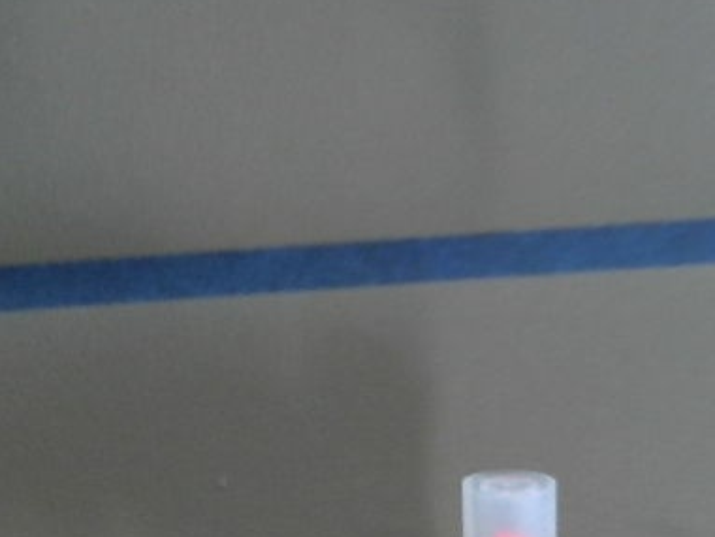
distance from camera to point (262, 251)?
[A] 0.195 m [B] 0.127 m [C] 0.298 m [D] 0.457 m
[A]
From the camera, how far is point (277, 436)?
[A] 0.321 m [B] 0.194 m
[B]
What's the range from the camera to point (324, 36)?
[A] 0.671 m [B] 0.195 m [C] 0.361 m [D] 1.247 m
[B]
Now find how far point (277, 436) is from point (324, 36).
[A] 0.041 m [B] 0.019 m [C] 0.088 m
[C]
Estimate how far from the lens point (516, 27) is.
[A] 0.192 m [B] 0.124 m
[A]
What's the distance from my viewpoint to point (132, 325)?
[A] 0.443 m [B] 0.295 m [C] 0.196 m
[C]
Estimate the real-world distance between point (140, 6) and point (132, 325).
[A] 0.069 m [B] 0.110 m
[A]
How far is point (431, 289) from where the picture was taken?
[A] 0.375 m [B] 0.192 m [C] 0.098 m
[B]
